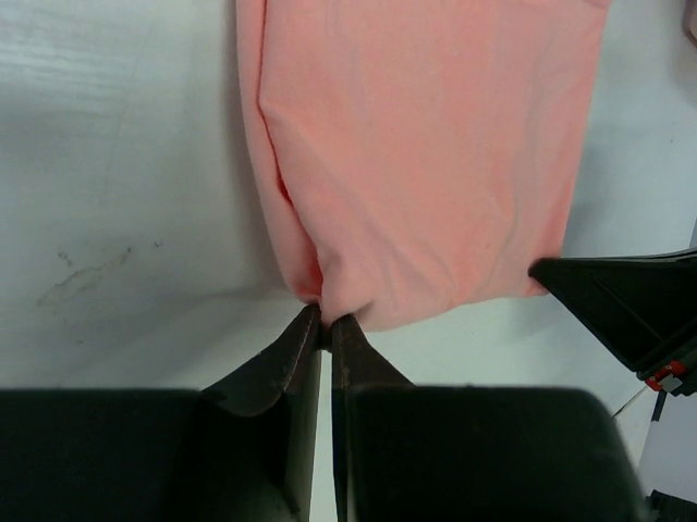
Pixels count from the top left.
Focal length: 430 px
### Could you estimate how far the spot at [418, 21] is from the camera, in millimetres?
Close to 179 mm.

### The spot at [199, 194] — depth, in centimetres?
Maybe 14 cm.

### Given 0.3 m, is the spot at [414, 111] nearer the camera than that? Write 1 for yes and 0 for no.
1

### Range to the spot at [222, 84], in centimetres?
The depth is 14 cm.

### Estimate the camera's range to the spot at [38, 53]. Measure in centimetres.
About 11 cm.

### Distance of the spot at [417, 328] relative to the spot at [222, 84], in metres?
Roughly 0.16 m in a straight line.

